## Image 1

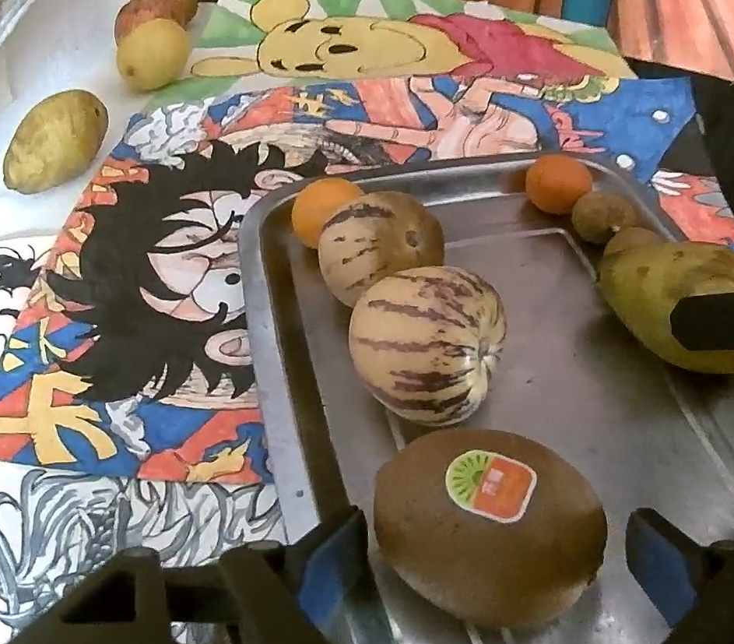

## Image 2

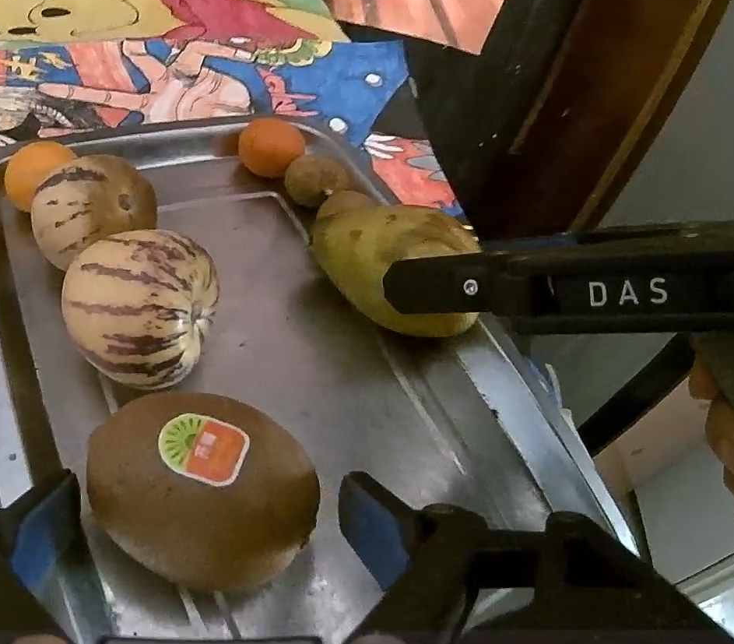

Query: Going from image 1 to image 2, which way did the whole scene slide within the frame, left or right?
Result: left
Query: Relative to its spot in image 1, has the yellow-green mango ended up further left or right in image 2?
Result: left
